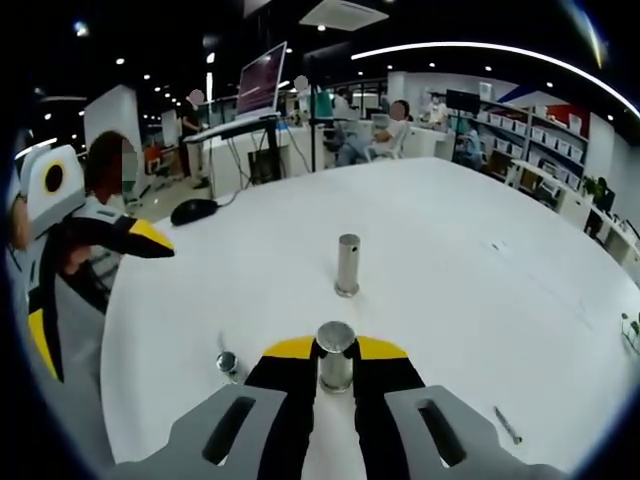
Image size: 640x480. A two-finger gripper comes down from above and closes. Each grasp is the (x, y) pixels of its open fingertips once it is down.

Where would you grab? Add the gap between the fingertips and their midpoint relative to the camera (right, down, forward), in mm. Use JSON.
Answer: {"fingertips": [[327, 278], [366, 253]], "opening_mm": 54, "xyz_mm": [17, 20, 204]}

